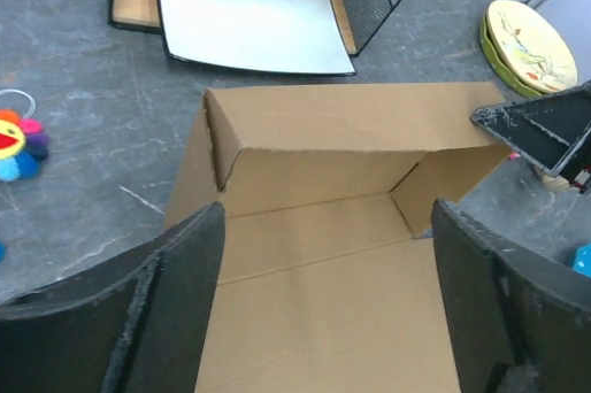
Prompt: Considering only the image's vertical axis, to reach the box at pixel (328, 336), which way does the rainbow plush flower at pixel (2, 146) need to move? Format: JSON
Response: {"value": "down"}

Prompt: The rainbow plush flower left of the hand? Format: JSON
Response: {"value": true}

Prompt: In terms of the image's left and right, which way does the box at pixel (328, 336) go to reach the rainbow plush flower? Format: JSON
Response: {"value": "left"}

